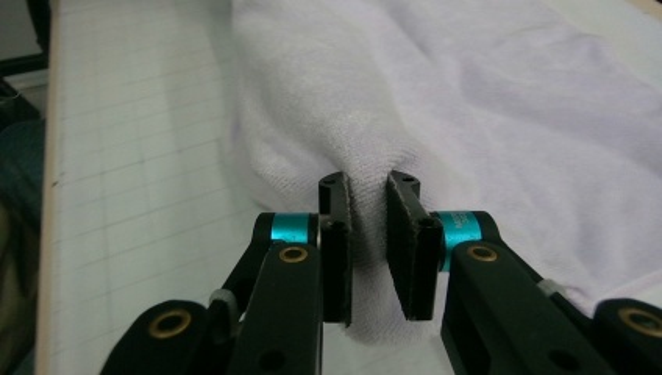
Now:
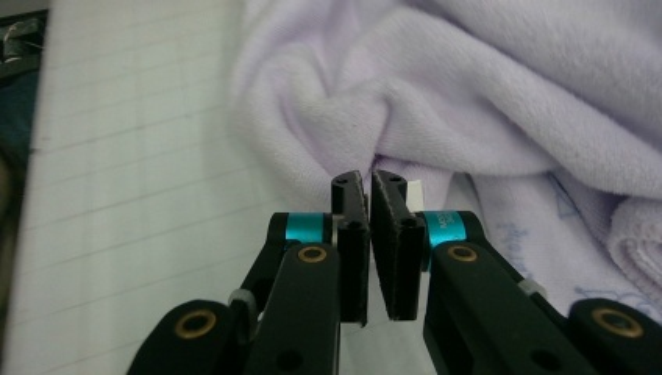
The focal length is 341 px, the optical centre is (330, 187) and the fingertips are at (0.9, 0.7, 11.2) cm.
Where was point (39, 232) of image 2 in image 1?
[64, 244]
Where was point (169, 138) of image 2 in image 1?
[165, 168]
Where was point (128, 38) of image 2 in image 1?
[125, 93]
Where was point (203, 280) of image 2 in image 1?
[202, 285]
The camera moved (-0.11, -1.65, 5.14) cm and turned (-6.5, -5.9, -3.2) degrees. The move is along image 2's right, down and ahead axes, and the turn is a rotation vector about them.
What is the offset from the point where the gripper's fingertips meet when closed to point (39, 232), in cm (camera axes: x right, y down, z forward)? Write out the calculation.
Same point in image 1: (64, 244)
Lens distortion: small
With the camera's turn undone = (64, 244) rotated by (6.5, 5.9, 3.2) degrees = (117, 189)
Disparity in x = 117 - 39 = 78 px
Pixels from centre = 117 - 330 = -213 px
Depth = (focal length * move right - pixels from centre * move ahead) / disparity = (341 * (-0.11) - (-213) * 5.14) / 78 = (-37.51 - (-1094.82)) / 78 = 1057.31 / 78 = 13.6 cm
Right of the camera: about -11.8 cm
Down from the camera: about 1.8 cm
Offset = (right, down, depth) - fingertips = (-11.8, 1.8, 13.6) - (0.9, 0.7, 11.2) = (-12.7, 1.1, 2.4) cm
Between the fingers? no
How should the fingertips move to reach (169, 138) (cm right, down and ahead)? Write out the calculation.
Same point in image 1: (165, 168)
Lens distortion: small
With the camera's turn undone = (165, 168) rotated by (6.5, 5.9, 3.2) degrees = (207, 122)
Disparity in x = 207 - 169 = 38 px
Pixels from centre = 207 - 330 = -123 px
Depth = (focal length * move right - pixels from centre * move ahead) / disparity = (341 * (-0.11) - (-123) * 5.14) / 38 = (-37.51 - (-632.22)) / 38 = 594.71 / 38 = 15.7 cm
Right of the camera = (x - centre x) * depth / focal length = (169 - 330) * 15.7 / 341 = -7.4 cm
Down from the camera = (y - centre y) * depth / focal length = (138 - 187) * 15.7 / 341 = -2.3 cm
Offset = (right, down, depth) - fingertips = (-7.4, -2.3, 15.7) - (0.9, 0.7, 11.2) = (-8.3, -3.0, 4.5) cm
Between the fingers? no
